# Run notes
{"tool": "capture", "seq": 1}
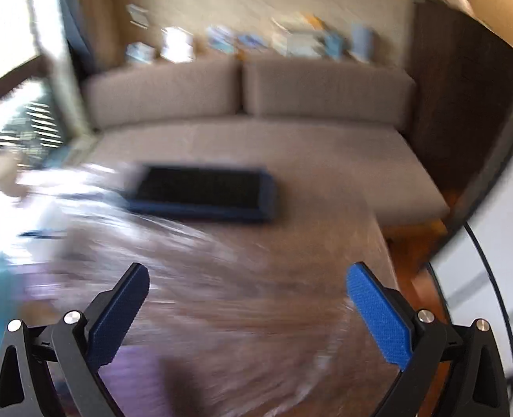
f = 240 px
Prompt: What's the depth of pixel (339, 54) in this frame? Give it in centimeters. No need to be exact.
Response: 113 centimeters

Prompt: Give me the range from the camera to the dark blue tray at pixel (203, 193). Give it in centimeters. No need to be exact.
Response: 23 centimeters

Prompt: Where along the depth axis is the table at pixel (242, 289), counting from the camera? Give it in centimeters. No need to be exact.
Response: 18 centimeters

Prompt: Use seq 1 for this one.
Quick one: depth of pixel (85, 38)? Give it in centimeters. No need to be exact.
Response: 84 centimeters

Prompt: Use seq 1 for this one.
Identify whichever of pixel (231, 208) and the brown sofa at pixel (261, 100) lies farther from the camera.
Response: the brown sofa at pixel (261, 100)

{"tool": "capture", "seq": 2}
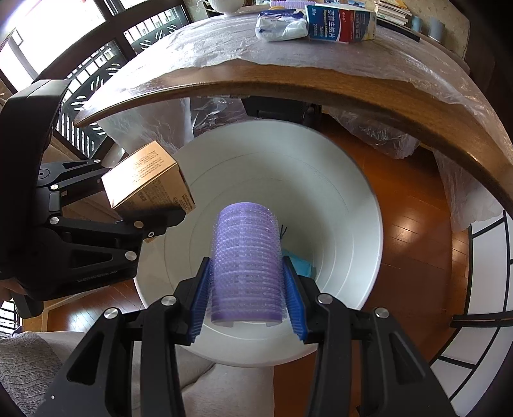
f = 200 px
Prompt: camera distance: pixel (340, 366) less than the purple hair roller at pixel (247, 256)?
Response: yep

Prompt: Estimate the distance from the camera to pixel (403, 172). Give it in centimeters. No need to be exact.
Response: 77 centimeters

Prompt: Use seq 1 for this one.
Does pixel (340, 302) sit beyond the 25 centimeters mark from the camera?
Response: nope

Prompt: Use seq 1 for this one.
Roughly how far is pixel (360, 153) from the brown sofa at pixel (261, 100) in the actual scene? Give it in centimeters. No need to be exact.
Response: 56 centimeters

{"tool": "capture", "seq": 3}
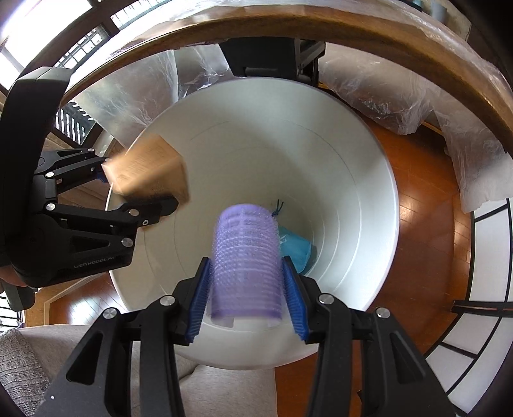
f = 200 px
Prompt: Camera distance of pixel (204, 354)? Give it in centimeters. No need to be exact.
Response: 14 centimeters

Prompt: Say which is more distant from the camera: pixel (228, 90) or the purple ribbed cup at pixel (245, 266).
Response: pixel (228, 90)

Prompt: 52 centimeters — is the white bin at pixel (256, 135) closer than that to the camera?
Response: yep

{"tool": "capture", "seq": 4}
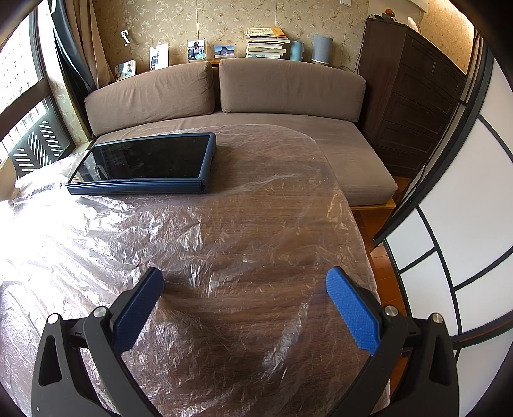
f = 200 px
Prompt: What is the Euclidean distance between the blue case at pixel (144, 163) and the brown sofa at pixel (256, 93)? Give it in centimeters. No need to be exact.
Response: 107 centimeters

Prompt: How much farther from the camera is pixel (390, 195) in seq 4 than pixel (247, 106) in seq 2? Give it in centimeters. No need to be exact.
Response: 62 centimeters

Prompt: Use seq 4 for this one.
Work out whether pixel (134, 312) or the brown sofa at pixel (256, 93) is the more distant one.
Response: the brown sofa at pixel (256, 93)

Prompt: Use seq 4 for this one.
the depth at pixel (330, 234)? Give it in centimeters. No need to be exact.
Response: 13 centimeters

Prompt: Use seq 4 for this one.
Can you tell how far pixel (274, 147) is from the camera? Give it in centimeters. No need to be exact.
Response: 19 centimeters

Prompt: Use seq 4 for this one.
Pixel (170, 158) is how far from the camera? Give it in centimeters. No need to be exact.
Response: 16 centimeters

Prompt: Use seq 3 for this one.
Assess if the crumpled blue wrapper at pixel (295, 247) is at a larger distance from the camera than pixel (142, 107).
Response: nope

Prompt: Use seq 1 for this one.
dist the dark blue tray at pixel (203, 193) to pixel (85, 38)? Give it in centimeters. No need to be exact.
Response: 143 centimeters

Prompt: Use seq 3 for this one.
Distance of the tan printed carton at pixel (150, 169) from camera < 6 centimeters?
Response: nope

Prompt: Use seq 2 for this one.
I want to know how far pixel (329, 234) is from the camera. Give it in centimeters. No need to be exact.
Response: 27 centimeters

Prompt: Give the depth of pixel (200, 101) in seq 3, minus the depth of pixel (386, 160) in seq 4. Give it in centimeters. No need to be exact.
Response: -99 centimeters

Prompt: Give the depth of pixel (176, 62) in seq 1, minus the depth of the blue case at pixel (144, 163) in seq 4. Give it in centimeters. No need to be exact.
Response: 87 centimeters

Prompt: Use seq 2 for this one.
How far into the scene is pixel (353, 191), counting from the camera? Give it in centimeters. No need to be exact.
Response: 19 centimeters

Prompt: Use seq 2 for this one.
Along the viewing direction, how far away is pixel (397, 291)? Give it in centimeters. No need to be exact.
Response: 61 centimeters

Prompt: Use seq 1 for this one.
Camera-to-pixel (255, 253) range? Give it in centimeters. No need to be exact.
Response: 21 centimeters

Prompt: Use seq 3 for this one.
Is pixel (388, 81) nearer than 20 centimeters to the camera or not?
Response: nope

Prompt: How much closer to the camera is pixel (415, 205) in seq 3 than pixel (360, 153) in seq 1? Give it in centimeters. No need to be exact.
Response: 45 centimeters

